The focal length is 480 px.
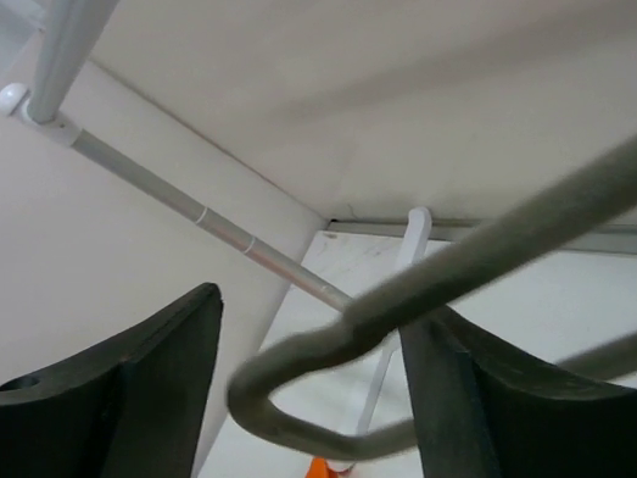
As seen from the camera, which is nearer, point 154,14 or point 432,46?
point 432,46

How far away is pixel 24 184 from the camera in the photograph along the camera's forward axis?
68.7cm

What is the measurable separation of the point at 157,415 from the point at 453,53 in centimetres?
36.8

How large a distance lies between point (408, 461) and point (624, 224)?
0.344 metres

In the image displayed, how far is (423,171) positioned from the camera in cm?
59.0

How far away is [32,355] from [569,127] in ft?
2.465

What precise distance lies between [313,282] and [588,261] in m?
0.299

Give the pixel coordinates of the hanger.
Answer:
[519,234]

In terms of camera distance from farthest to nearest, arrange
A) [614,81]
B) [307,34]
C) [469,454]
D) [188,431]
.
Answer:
[307,34] > [614,81] > [188,431] > [469,454]

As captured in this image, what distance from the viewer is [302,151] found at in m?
0.698

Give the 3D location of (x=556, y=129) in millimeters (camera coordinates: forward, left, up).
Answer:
(408, -205, 94)

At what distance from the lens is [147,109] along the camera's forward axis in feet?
2.523

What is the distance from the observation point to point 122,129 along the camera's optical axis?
0.752 meters

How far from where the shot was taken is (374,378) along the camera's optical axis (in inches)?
24.33

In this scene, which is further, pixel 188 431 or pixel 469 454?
pixel 188 431

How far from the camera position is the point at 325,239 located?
2.955 ft

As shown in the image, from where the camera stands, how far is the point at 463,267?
120 mm

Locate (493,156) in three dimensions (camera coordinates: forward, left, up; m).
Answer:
(0.489, -0.180, 0.085)
